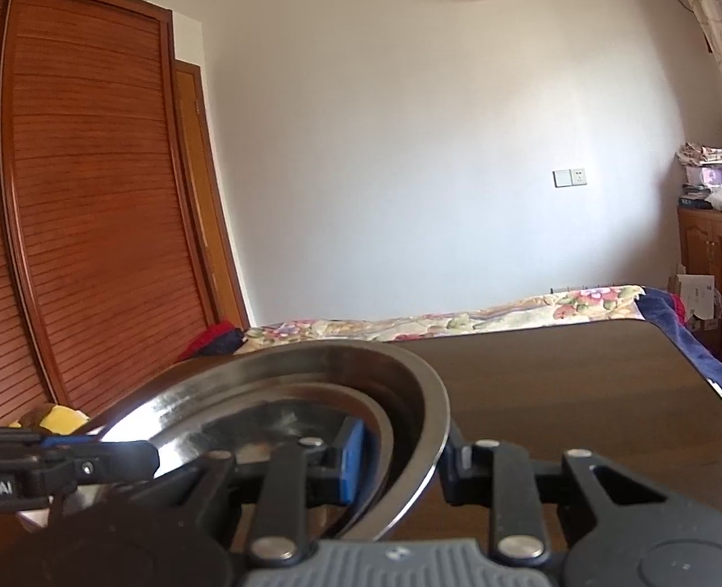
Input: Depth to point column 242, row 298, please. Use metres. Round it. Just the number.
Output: 2.4
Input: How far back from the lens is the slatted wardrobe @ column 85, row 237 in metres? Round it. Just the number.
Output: 1.0
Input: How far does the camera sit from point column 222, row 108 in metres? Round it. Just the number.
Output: 2.3
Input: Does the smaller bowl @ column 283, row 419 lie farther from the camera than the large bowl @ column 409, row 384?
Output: yes
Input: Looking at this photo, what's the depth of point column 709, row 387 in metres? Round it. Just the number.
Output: 0.2
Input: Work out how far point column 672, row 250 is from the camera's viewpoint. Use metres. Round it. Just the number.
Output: 1.7
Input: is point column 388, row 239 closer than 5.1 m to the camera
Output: yes
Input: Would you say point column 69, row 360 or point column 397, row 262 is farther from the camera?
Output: point column 397, row 262
